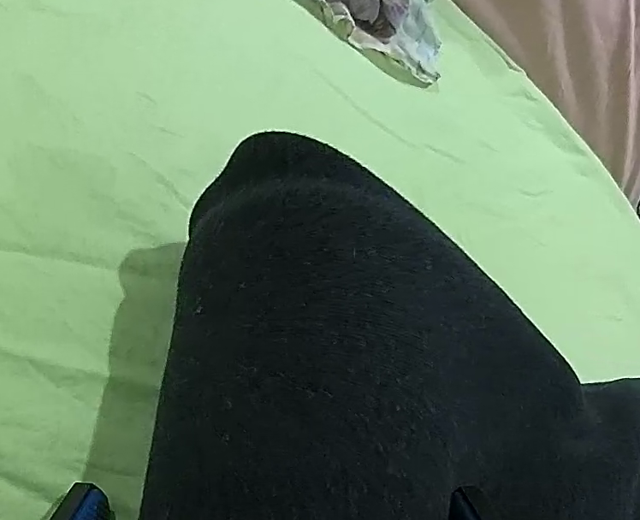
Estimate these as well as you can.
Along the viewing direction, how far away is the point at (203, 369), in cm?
11.1 cm
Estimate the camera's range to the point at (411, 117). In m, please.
0.393 m
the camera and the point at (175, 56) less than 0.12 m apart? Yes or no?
No
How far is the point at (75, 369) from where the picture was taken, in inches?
4.9 in
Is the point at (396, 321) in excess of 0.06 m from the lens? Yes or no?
Yes
